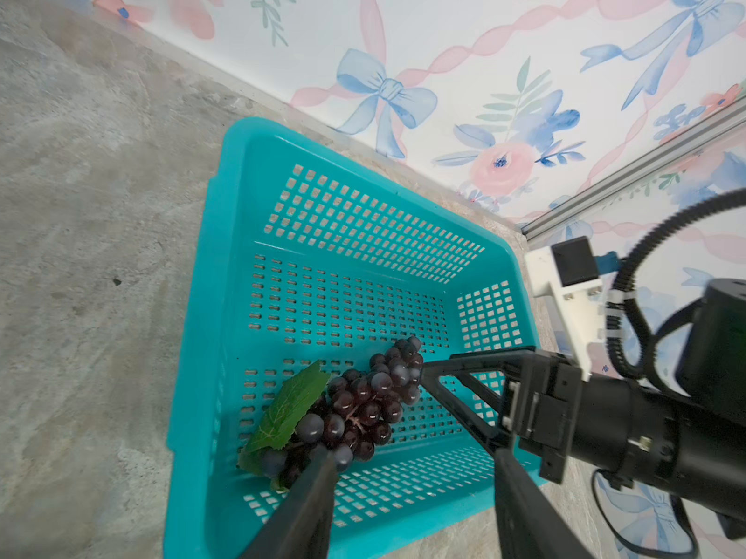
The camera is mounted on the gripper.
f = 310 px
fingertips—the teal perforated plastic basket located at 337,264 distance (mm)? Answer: 273 mm
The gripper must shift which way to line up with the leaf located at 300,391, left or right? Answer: left
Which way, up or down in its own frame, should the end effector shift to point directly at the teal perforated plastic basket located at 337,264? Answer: down
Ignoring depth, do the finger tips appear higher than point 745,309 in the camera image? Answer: no
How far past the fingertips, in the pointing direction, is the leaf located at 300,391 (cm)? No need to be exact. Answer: 12 cm
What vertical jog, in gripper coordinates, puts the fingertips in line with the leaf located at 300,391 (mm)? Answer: down: 87 mm
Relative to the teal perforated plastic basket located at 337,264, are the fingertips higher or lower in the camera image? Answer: lower
